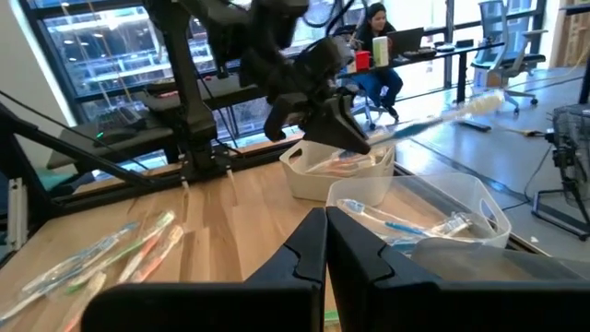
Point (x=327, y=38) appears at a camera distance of 348 mm.
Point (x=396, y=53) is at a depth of 2521 mm.
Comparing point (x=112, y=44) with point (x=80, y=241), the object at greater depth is point (x=112, y=44).
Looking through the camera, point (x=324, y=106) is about 350 mm away.
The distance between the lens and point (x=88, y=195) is 702 mm.
